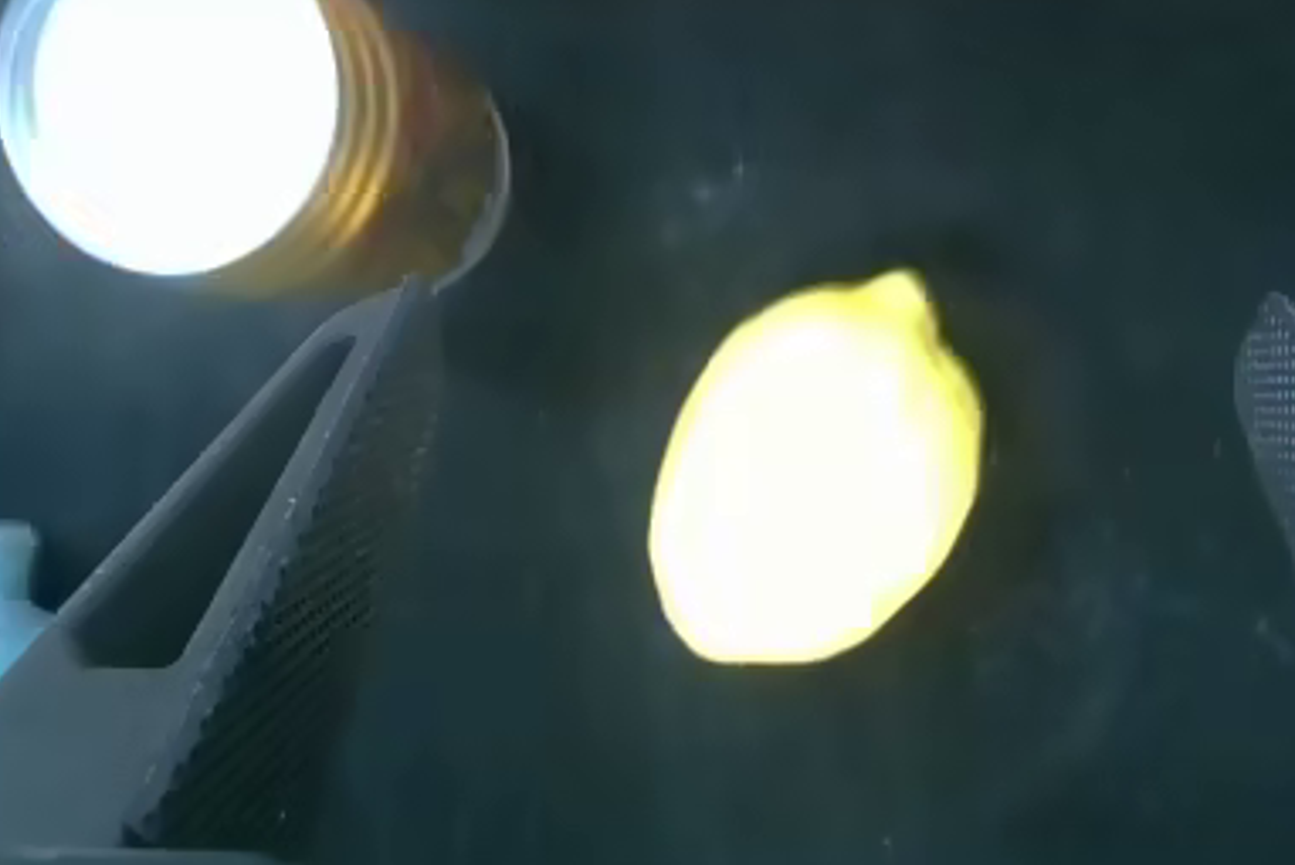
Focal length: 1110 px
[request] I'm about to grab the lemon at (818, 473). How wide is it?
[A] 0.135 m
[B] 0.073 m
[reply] [B] 0.073 m
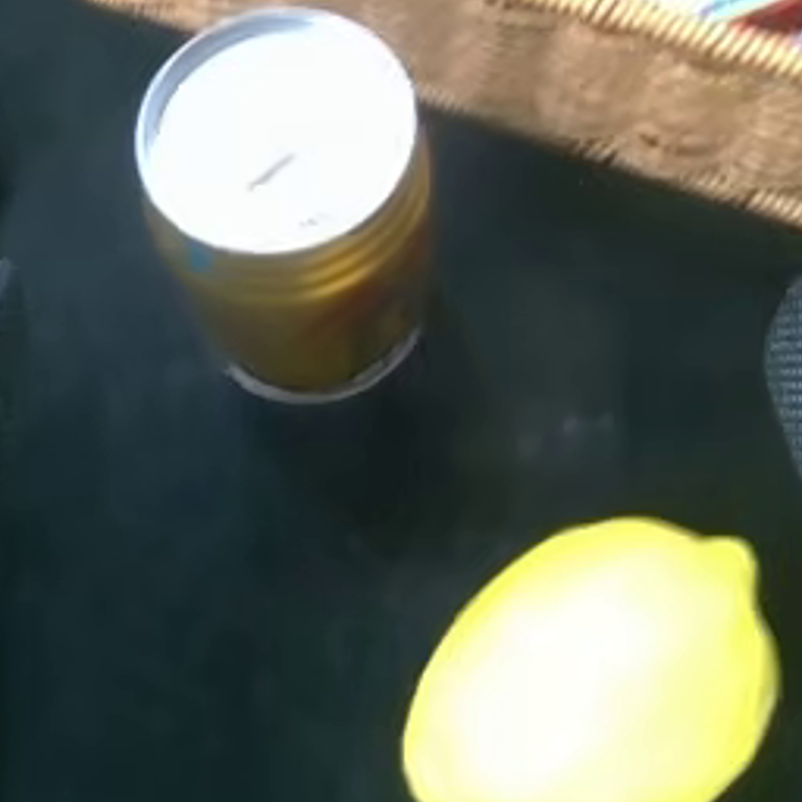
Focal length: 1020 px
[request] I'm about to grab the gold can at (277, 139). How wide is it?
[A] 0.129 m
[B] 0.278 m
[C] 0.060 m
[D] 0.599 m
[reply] [C] 0.060 m
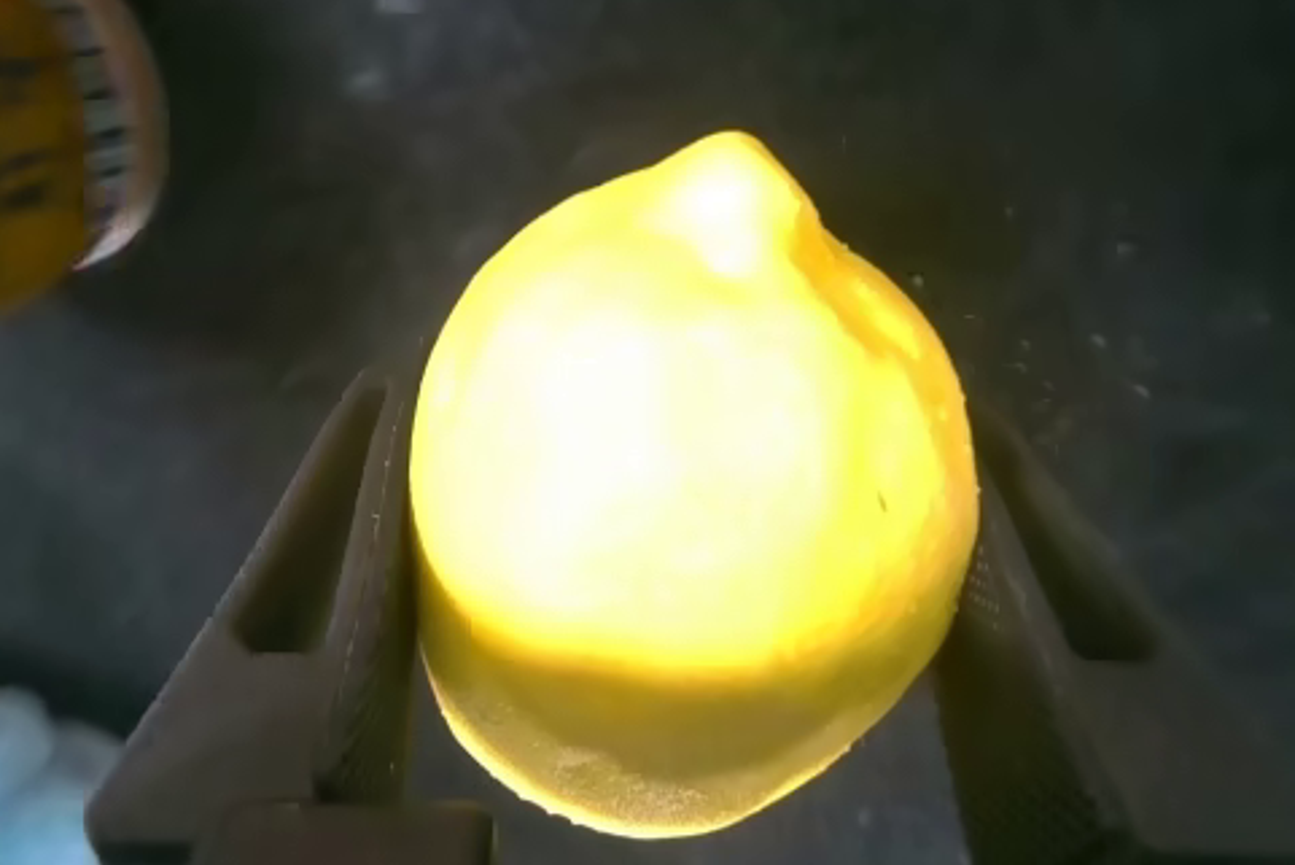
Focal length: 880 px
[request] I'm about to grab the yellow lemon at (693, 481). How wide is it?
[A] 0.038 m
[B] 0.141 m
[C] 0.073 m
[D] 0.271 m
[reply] [C] 0.073 m
